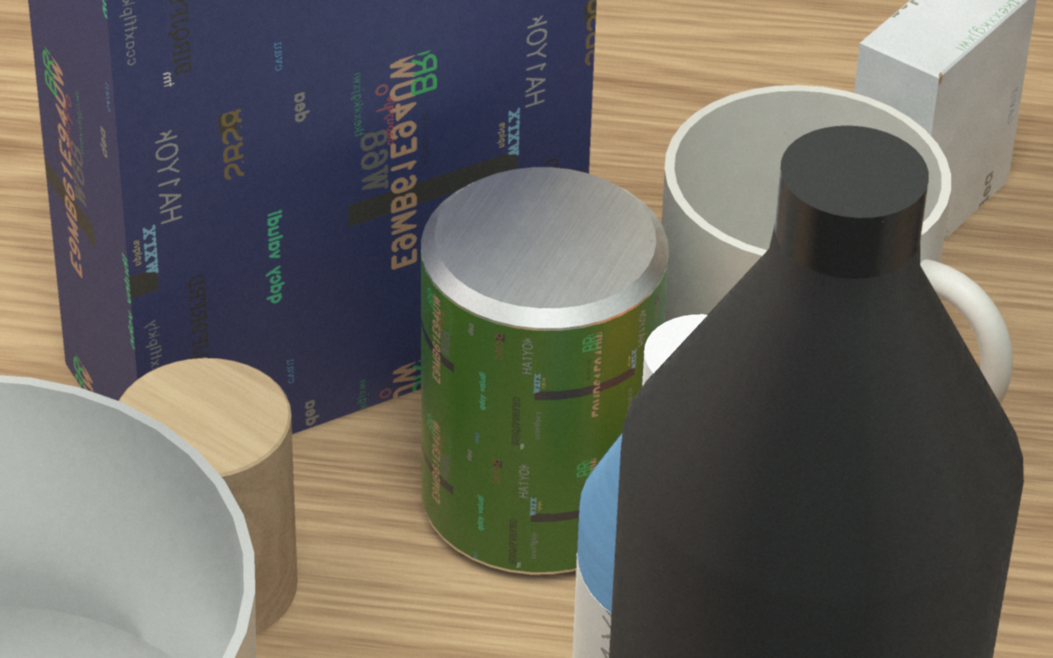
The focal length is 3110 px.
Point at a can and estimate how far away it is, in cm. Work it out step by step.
Pixel: (531, 355)
Opposite edges: (545, 168), (545, 573)
Apparent size = 573 - 168 = 405 px
Actual size ~ 12.6 cm
Distance = focal length * actual size / apparent size = 3110 * 12.6 / 405 = 96.8 cm
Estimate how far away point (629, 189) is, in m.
1.119
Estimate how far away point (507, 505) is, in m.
0.950
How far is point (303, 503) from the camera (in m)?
0.995
